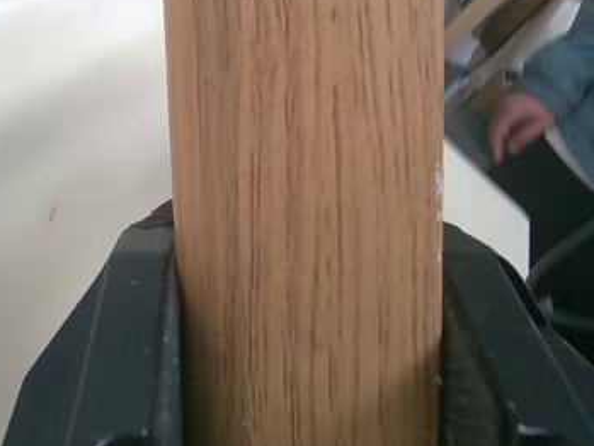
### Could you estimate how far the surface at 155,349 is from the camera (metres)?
0.064

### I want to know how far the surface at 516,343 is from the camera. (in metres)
0.068

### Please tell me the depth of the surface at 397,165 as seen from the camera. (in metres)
0.072

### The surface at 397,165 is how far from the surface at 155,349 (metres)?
0.031

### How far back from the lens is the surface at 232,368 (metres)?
0.071

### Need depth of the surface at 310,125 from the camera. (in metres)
0.070

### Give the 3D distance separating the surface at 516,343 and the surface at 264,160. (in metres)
0.030

